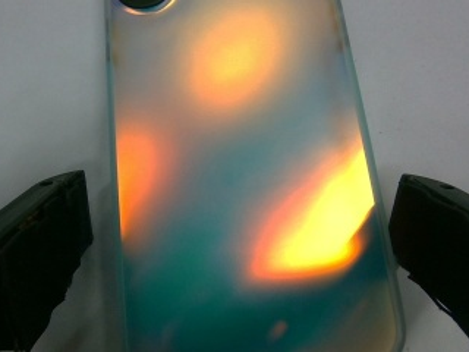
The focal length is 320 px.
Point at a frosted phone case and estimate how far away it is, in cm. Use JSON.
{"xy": [258, 275], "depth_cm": 8.4}
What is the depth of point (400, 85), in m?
0.106
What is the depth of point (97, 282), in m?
0.093
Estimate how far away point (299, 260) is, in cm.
8.6
